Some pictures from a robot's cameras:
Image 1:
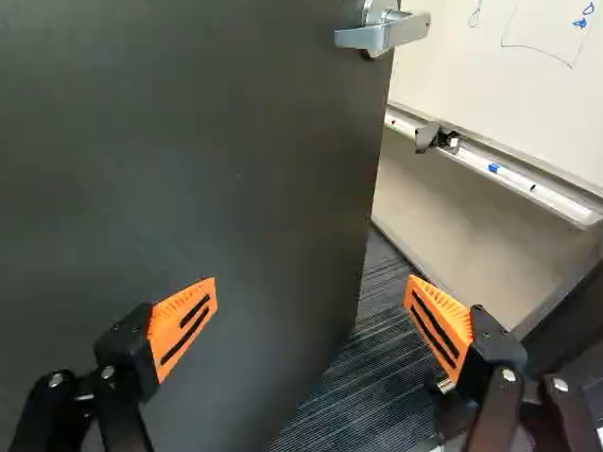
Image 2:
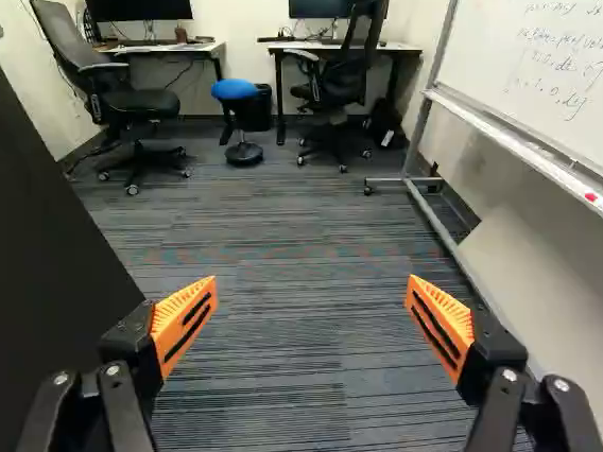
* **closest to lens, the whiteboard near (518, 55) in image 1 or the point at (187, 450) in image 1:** the point at (187, 450) in image 1
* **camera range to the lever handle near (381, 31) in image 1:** 26.9 cm
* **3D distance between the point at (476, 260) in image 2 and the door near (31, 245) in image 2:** 154.8 cm
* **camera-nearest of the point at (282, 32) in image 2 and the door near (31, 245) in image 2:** the door near (31, 245) in image 2
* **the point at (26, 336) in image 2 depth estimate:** 41.1 cm
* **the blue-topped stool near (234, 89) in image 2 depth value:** 174.1 cm
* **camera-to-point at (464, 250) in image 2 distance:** 130.7 cm
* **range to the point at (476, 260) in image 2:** 122.2 cm
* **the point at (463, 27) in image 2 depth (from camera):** 112.3 cm
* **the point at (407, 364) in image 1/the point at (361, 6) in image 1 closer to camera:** the point at (361, 6) in image 1
